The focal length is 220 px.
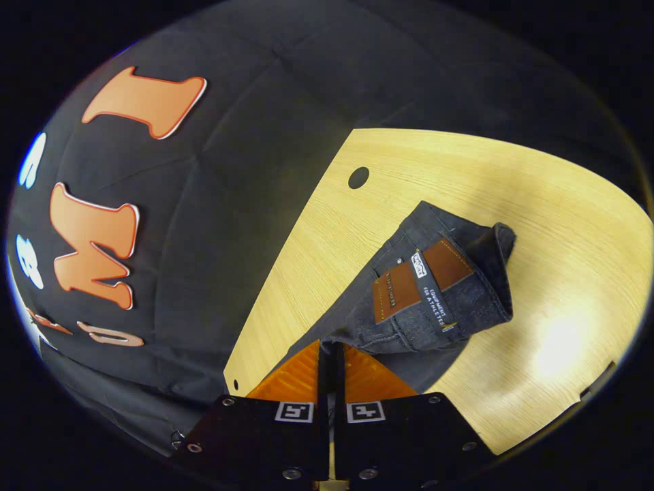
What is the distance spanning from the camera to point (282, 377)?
87 mm

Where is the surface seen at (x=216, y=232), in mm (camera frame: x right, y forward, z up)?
(-261, 471, 35)

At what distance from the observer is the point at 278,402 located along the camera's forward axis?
0.204 feet

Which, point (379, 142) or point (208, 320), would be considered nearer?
point (379, 142)

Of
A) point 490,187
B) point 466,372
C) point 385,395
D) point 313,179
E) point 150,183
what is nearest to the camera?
point 385,395

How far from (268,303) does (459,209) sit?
1.721 feet

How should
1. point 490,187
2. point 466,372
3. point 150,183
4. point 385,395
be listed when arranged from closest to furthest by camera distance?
point 385,395 < point 466,372 < point 490,187 < point 150,183

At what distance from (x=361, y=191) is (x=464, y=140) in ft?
0.785

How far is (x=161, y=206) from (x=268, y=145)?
284mm

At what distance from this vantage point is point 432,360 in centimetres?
20.6

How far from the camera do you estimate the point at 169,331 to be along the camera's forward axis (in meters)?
0.564

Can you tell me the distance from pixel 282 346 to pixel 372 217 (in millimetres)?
392

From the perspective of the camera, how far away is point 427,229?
0.289 meters

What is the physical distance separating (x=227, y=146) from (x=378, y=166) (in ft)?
1.054

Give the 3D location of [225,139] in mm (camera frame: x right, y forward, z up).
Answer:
(-212, 373, 254)

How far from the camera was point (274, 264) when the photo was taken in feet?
1.974

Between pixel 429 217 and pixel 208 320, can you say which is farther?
pixel 208 320

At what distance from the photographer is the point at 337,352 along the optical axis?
0.114m

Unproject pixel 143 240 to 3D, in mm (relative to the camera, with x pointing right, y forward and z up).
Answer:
(-430, 377, 17)

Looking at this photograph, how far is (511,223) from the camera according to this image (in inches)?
7.84

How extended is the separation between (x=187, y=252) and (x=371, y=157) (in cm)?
50.0

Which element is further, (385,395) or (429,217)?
(429,217)

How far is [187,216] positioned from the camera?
0.414 m
